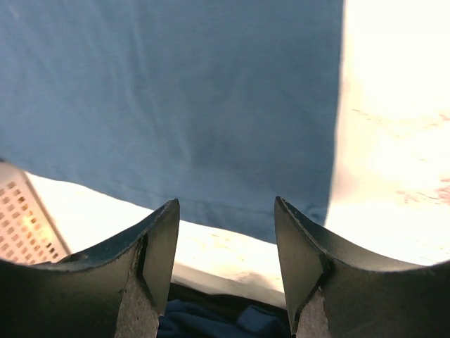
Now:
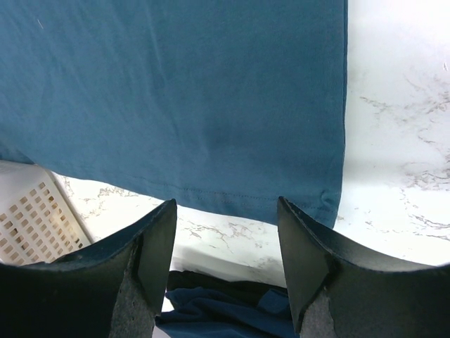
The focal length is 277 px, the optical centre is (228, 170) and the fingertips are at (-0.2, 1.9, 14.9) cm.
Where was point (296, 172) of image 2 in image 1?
[283, 185]
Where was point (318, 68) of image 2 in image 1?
[311, 76]
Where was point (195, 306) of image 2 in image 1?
[171, 321]
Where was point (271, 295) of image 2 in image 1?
[251, 312]
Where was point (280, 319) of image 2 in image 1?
[260, 337]
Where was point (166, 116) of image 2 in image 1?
[148, 118]
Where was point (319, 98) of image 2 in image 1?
[310, 108]
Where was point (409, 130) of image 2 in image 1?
[403, 147]
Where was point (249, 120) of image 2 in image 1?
[236, 127]
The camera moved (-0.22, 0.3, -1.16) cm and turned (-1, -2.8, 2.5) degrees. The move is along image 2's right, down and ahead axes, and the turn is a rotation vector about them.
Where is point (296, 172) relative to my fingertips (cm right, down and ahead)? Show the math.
Match in image 1: (283, 185)
Lens distortion: small
With the camera's turn undone = (283, 185) rotated by (1, 2.8, -2.5) degrees = (298, 178)
Shift in y = 178 − 172 = 6 px, too small to triangulate
Depth ≈ 18.7 cm
Right of the camera = (x − centre x) × depth ÷ focal length = (296 − 228) × 18.7 ÷ 277 = 4.6 cm
Down from the camera = (y − centre y) × depth ÷ focal length = (172 − 170) × 18.7 ÷ 277 = 0.1 cm
Offset = (right, down, depth) − fingertips = (4.6, 0.1, 18.7) − (-0.2, 1.9, 14.9) = (4.8, -1.8, 3.8) cm
Between the fingers? no
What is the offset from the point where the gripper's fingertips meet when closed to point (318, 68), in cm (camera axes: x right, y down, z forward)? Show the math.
Match in image 1: (311, 76)
Lens distortion: small
With the camera's turn undone = (311, 76) rotated by (1, 2.8, -2.5) degrees = (322, 65)
Shift in x = 322 − 318 = 4 px, too small to triangulate
Depth ≈ 14.7 cm
Right of the camera = (x − centre x) × depth ÷ focal length = (318 − 228) × 14.7 ÷ 277 = 4.8 cm
Down from the camera = (y − centre y) × depth ÷ focal length = (68 − 170) × 14.7 ÷ 277 = -5.4 cm
Offset = (right, down, depth) − fingertips = (4.8, -5.4, 14.7) − (-0.2, 1.9, 14.9) = (5.0, -7.3, -0.2) cm
Between the fingers? no
